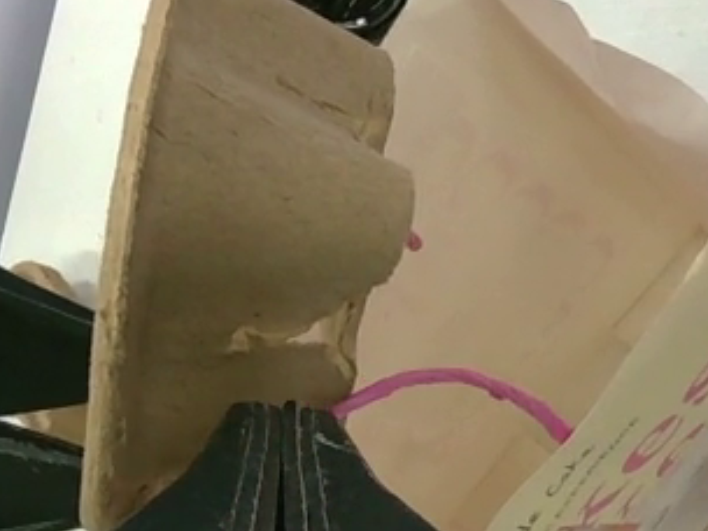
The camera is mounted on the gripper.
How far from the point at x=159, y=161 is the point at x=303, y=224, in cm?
2.5 centimeters
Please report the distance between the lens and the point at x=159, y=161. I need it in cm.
11.9 centimeters
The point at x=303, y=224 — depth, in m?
0.133 meters
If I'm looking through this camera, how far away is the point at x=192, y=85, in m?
0.124 meters
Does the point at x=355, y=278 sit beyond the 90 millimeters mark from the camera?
Yes
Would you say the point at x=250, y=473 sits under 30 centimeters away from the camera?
Yes
